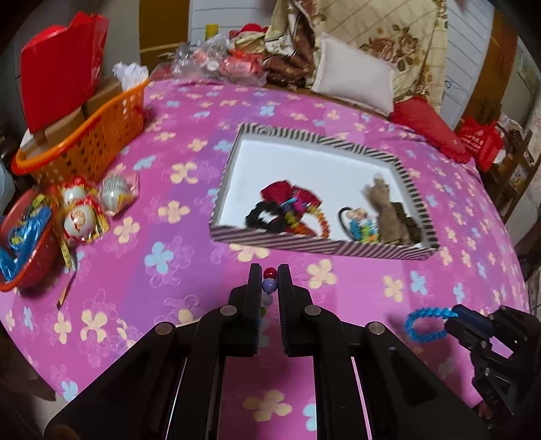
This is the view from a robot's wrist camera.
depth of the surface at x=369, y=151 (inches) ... 14.5
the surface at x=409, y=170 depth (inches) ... 16.6
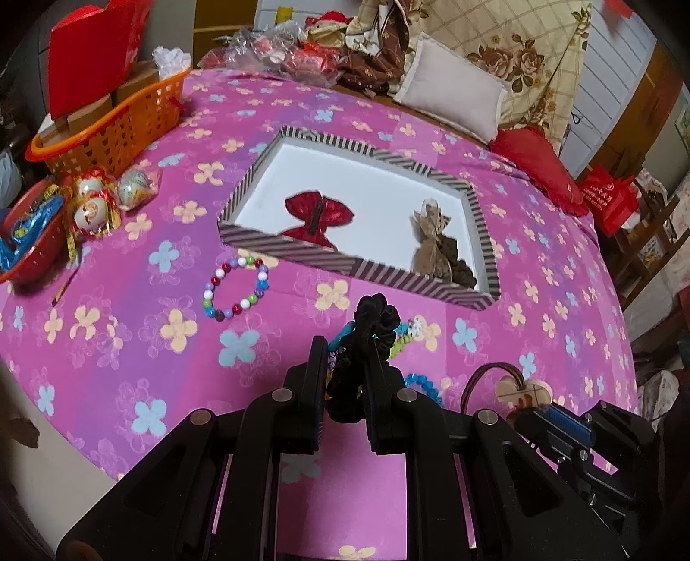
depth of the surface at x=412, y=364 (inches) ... 9.9
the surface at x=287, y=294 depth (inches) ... 10.3
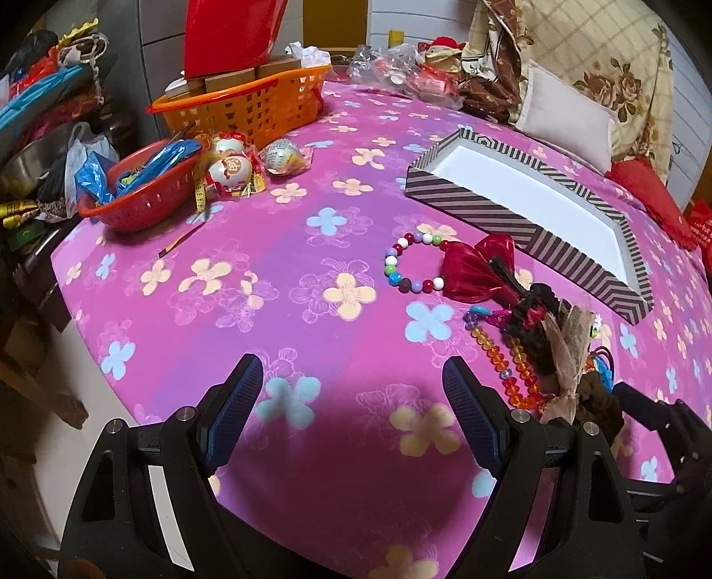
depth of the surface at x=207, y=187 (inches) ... 10.3
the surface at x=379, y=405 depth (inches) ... 6.1
